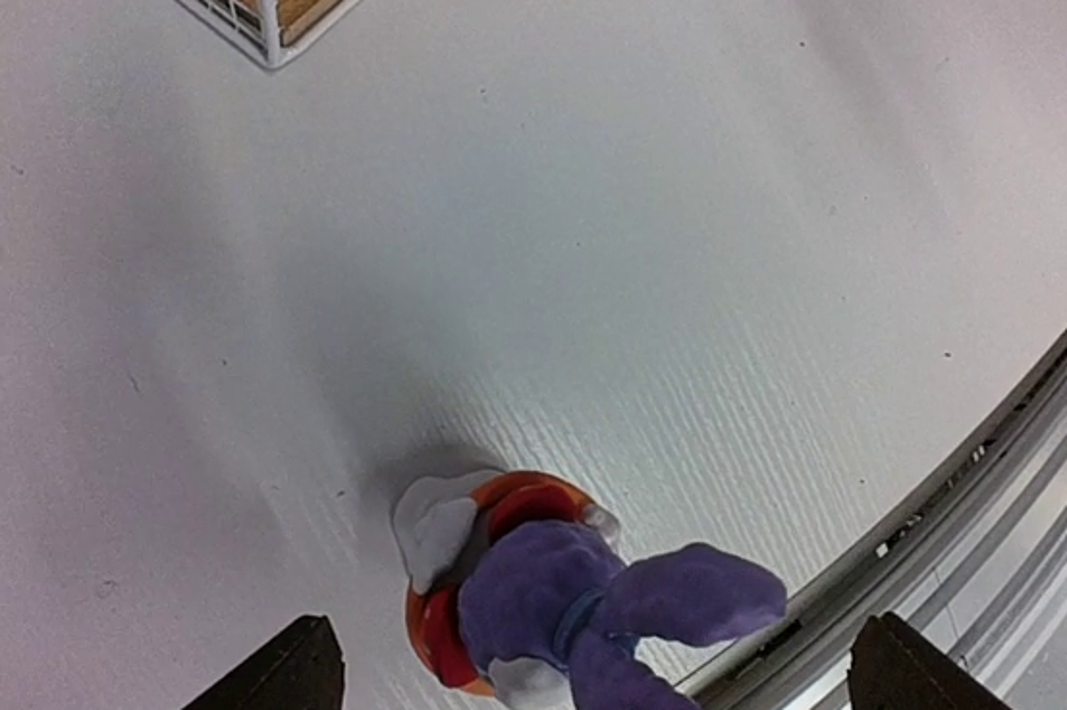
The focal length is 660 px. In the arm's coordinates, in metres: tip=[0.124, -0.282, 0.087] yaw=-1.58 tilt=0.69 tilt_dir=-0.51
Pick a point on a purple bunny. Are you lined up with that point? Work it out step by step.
Purple bunny: at (560, 614)
Going straight down, the gripper lands at: (597, 663)
Offset right in the image ≈ -0.002 m
Offset up in the image ≈ 0.006 m
Image right, in the arm's axes = (cos(yaw), sin(yaw)) = (cos(-1.58), sin(-1.58)) = (-0.009, -1.000)
Image up, in the arm's axes = (-sin(yaw), cos(yaw)) = (1.000, -0.009)
Move = offset right × image right + offset up × image up = -0.002 × (-0.009, -1.000) + 0.006 × (1.000, -0.009) = (0.006, 0.002) m
New position = tip + move = (0.124, -0.282) + (0.006, 0.002) = (0.130, -0.280) m
Distance to move = √(0.006² + 0.002²) = 0.006 m
Lined up (within 0.02 m)? 0.006 < 0.02, so yes
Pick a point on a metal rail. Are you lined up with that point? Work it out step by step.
Metal rail: at (1044, 452)
Going straight down, the gripper lands at: (597, 663)
Offset right in the image ≈ 0.244 m
Offset up in the image ≈ 0.018 m
Image right, in the arm's axes = (cos(yaw), sin(yaw)) = (cos(-1.58), sin(-1.58)) = (-0.009, -1.000)
Image up, in the arm's axes = (-sin(yaw), cos(yaw)) = (1.000, -0.009)
Move = offset right × image right + offset up × image up = 0.244 × (-0.009, -1.000) + 0.018 × (1.000, -0.009) = (0.016, -0.244) m
New position = tip + move = (0.124, -0.282) + (0.016, -0.244) = (0.140, -0.526) m
Distance to move = √(0.016² + (-0.244)²) = 0.245 m
Lined up (within 0.02 m)? 0.245 ≥ 0.02, so no
